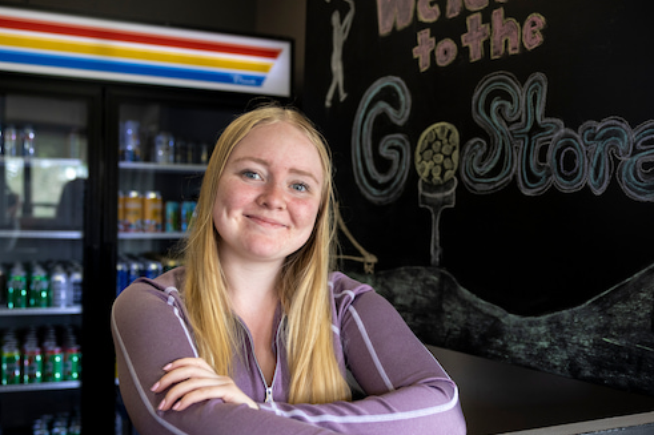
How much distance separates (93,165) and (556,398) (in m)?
2.46

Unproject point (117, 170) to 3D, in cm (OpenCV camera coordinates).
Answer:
(-99, -22, 335)

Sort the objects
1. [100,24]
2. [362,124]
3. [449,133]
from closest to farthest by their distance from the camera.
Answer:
[449,133]
[362,124]
[100,24]

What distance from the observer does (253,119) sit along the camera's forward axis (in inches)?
57.8

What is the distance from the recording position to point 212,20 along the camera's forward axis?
4.35m

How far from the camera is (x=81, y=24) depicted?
10.7 feet

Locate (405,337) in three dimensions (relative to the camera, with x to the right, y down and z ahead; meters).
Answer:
(0.16, 0.24, 1.35)

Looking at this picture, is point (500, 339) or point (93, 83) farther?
point (93, 83)

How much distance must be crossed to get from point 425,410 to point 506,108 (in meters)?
0.79

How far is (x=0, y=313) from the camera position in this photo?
137 inches

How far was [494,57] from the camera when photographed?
5.34 ft

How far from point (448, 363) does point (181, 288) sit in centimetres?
87

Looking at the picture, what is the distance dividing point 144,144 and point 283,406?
291 centimetres

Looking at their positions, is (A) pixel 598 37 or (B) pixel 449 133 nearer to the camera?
(A) pixel 598 37

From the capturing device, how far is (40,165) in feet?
11.9

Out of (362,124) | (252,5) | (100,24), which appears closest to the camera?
(362,124)

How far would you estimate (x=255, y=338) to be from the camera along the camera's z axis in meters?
1.41

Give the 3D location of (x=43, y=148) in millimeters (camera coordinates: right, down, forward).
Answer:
(-1478, -358, 3718)

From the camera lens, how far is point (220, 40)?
11.3ft

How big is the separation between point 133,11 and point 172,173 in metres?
1.04

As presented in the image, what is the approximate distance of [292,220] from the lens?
4.56ft

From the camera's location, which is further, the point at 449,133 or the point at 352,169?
the point at 352,169

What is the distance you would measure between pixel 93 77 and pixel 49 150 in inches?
25.1
